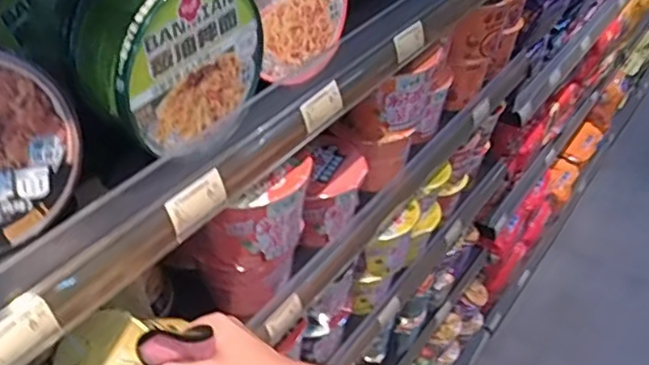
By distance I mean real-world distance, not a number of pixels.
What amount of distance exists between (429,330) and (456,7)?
81.9 centimetres

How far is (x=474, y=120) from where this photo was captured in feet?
3.839

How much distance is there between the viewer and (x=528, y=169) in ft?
5.747

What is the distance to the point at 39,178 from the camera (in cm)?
47.3

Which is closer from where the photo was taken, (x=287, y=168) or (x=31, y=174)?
(x=31, y=174)

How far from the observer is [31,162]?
466mm

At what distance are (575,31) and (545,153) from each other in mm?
393

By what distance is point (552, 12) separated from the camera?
136.4 cm

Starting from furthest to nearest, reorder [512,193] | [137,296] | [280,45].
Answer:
[512,193] → [137,296] → [280,45]

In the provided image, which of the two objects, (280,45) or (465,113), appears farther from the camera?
(465,113)

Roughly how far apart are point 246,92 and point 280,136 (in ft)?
0.302

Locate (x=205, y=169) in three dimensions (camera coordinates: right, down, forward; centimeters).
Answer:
(-11.1, -1.2, 57.7)

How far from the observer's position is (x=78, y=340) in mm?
583

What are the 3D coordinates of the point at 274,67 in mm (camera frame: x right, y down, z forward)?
(-53, -120, 651)

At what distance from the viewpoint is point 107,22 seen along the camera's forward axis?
0.479 metres

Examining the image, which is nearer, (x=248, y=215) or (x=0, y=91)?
(x=0, y=91)

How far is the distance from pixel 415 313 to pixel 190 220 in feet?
2.845

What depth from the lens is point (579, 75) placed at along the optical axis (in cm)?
182.0

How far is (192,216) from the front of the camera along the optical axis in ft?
1.826

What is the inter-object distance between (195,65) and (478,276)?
1280 mm

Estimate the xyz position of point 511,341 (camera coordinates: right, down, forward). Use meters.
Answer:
(0.628, 0.540, 2.114)

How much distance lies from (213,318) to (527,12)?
0.957 meters

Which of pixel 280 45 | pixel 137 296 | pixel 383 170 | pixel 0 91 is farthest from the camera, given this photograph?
pixel 383 170
